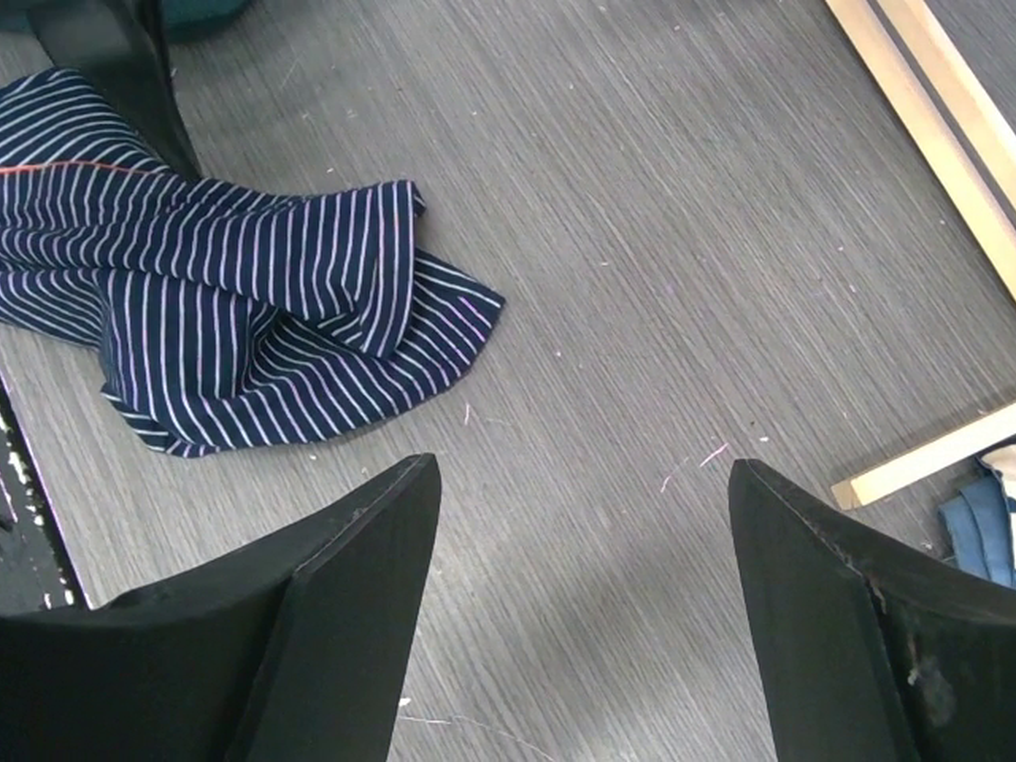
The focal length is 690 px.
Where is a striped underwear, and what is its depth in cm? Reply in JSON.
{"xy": [262, 308], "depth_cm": 28.5}
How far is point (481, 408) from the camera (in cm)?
31.6
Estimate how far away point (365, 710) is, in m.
0.104
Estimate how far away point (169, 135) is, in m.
0.239
